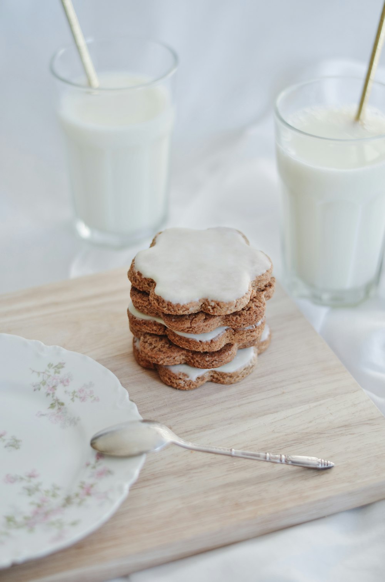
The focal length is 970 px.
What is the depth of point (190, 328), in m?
0.503
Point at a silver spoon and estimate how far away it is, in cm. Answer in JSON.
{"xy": [164, 436], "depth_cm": 47.6}
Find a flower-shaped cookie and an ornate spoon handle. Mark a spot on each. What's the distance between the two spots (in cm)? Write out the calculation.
Flower-shaped cookie: at (200, 270), depth ≈ 51.7 cm
Ornate spoon handle: at (260, 456), depth ≈ 48.1 cm
Difference in the image plane ≈ 9.7 cm
Depth difference = 51.7 - 48.1 = 3.6 cm
Total distance = √(difference in the image plane² + depth difference²) = √(9.7² + 3.6²) = 10.3 cm
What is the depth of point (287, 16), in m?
0.749
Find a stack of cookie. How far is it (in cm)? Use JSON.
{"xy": [199, 306], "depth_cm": 50.2}
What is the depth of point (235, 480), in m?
0.480
